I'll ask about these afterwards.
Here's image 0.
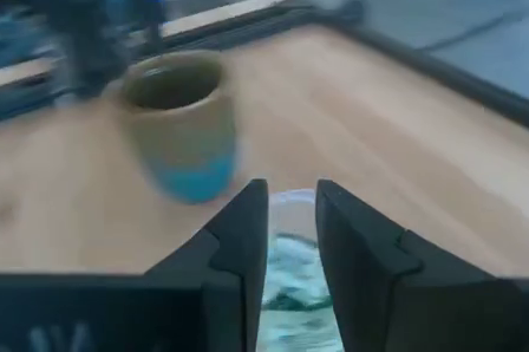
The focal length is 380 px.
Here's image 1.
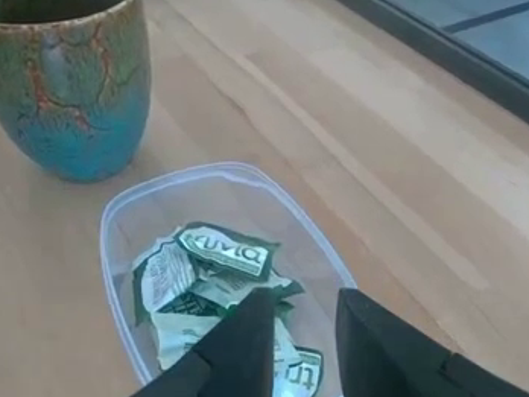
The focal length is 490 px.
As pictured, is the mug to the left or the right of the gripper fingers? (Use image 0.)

Left

